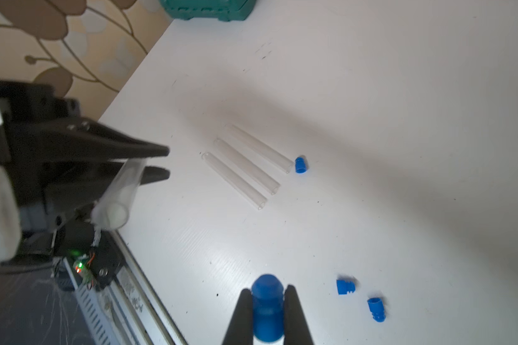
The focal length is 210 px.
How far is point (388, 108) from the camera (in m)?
0.308
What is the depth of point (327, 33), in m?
0.377
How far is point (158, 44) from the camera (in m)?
0.537
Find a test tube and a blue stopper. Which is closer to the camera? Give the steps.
Test tube: pixel (233, 178), depth: about 36.0 cm
Blue stopper: pixel (268, 316), depth: about 8.4 cm
Compare the depths: 8.4 < 36.0
Closer to the camera: blue stopper
